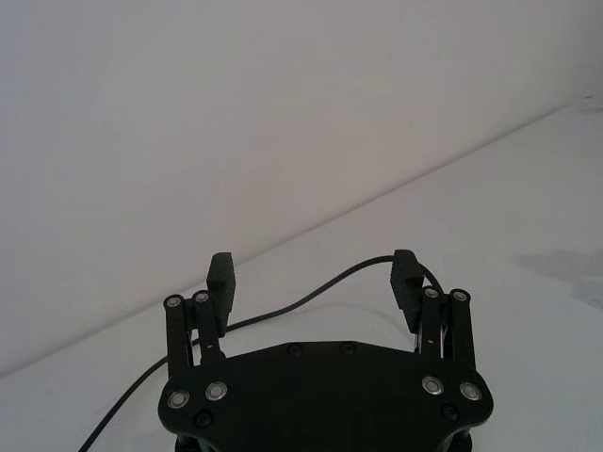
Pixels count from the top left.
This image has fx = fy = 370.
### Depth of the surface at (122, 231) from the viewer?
About 35.8 cm.

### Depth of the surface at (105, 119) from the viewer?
About 32.0 cm.

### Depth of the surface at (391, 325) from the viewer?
About 31.7 cm.

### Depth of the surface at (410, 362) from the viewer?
About 11.1 cm.

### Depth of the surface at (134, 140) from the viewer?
About 33.7 cm.

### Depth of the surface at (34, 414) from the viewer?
About 32.8 cm.

